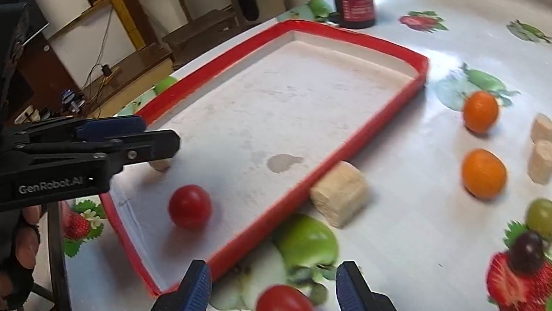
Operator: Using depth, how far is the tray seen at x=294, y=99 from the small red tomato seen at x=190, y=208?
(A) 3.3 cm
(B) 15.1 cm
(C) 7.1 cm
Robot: B
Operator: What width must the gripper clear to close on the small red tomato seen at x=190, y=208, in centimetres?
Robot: 3.2 cm
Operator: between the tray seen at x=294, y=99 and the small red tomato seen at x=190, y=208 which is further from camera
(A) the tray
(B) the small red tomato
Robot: A
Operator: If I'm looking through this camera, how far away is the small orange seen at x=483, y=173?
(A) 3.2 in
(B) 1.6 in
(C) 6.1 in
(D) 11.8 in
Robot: C
